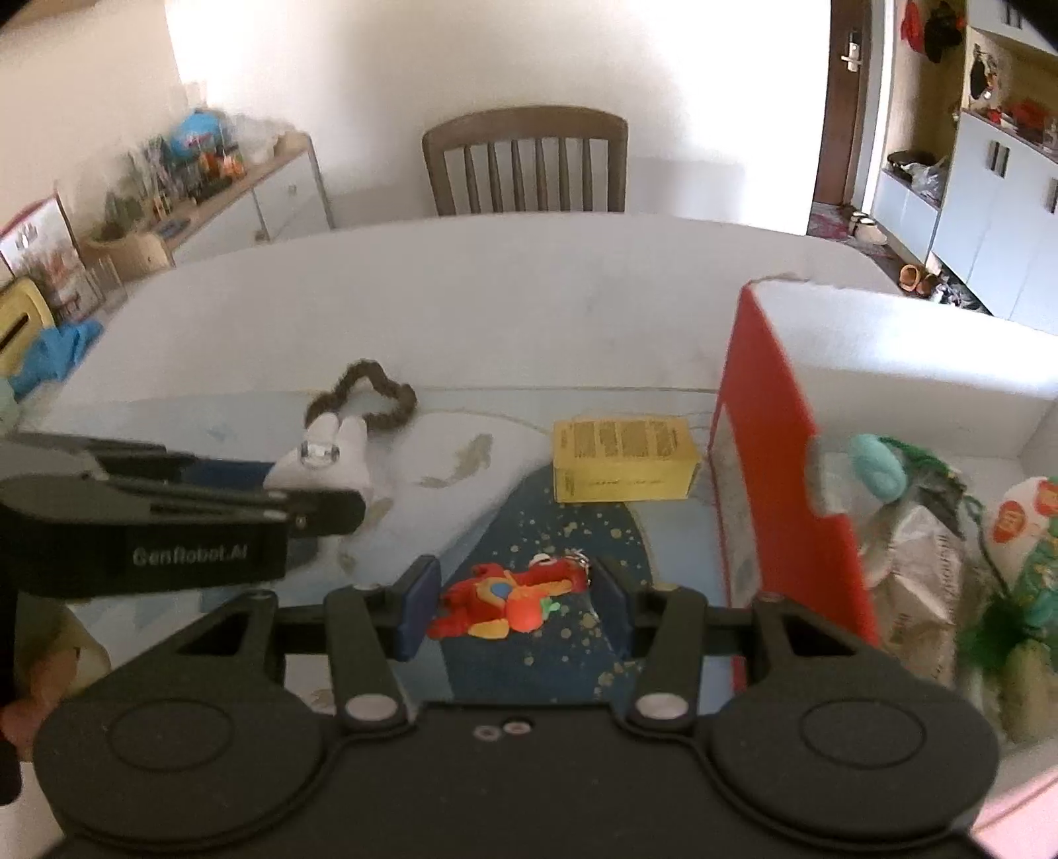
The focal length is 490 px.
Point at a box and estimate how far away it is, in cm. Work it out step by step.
Location: (648, 457)
Edges: (554, 461), (700, 456)
Span in pixels = sqrt((700 - 554)^2 + (461 - 456)^2) = 146 px
Actual span ≈ 7.1 cm
Distance = focal length * actual span / span in pixels = 490 * 7.1 / 146 = 23.8 cm
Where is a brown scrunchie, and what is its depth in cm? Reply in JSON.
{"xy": [398, 415], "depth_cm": 29.8}
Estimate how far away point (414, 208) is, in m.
1.134
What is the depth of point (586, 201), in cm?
102.6
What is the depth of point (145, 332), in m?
0.457
